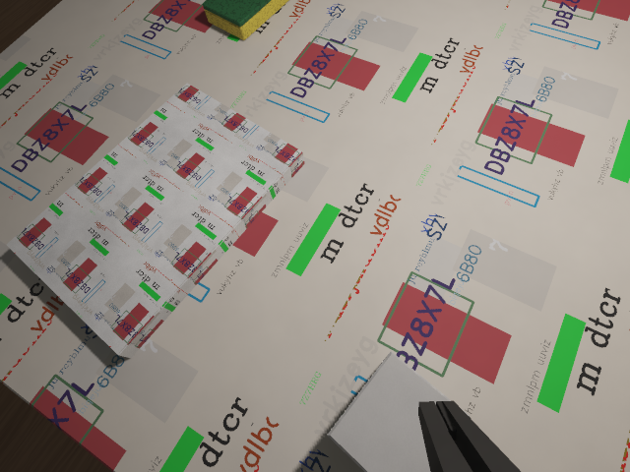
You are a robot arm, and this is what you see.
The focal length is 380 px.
Is it the block at (387, 420) or the book at (156, 215) that's farther from the camera?
the book

Estimate how far from the lens the spot at pixel (322, 108) is. In cm, please. No need to be exact.
approx. 41 centimetres

What's nearer the camera in this picture, the spot at pixel (5, 193) or the spot at pixel (619, 335)?
the spot at pixel (619, 335)

the camera and the spot at pixel (401, 26) less than 30 centimetres apart?
no

What depth does the camera see the spot at pixel (502, 63) at in cm? No need to be exact.
approx. 42 centimetres

How far is the spot at pixel (152, 423) from where the picture was taken in cm? No need to be exact.
approx. 29 centimetres

distance from camera to the spot at pixel (176, 305) in cm? No need to be exact.
approx. 33 centimetres

How much is the distance from the spot at pixel (5, 193) to the book at (156, 215) in cm? No need to be exact.
approx. 18 centimetres

